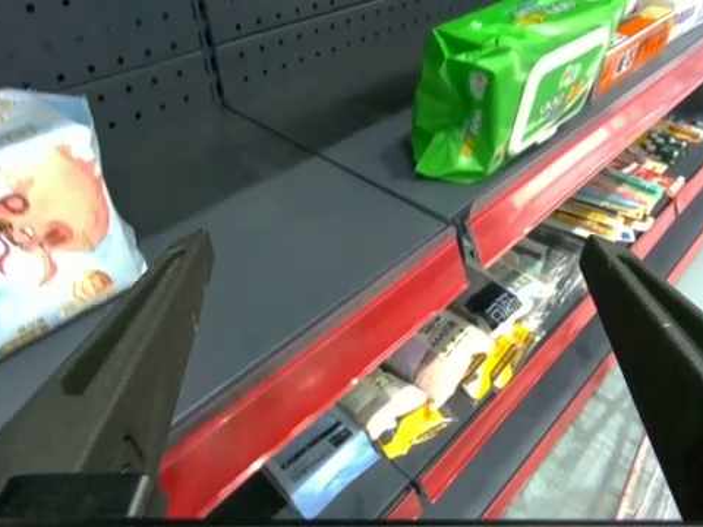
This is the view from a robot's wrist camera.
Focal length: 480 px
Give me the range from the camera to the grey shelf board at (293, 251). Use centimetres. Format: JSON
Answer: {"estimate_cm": 32.3}
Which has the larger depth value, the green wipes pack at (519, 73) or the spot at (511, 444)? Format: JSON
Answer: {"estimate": "spot at (511, 444)"}
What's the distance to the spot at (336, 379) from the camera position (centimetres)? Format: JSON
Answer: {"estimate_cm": 28.2}
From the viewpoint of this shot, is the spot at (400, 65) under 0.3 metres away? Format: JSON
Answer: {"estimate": false}
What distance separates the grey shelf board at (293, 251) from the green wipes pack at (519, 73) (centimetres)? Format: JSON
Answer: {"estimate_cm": 18.6}
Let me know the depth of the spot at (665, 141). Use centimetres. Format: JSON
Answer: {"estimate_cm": 119.9}
